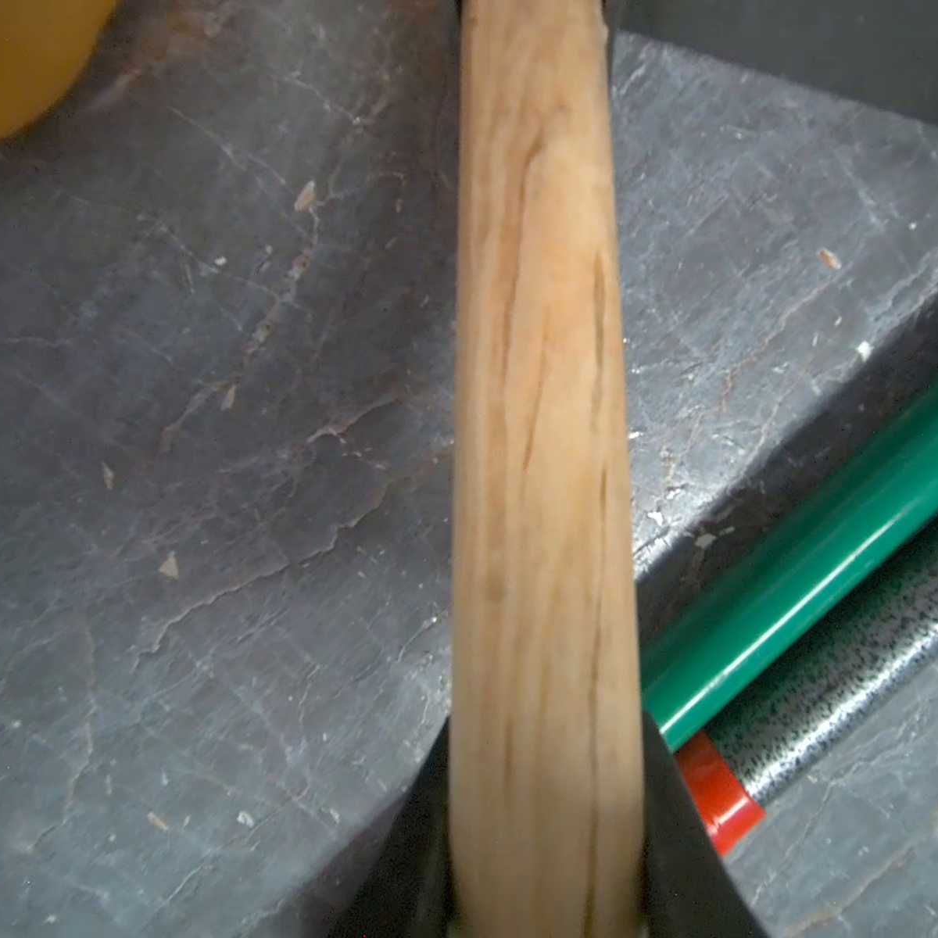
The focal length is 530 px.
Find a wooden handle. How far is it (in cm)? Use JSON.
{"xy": [544, 744], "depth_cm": 6.0}
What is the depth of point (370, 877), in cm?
6.9
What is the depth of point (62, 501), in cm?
12.3
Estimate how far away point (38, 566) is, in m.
0.12
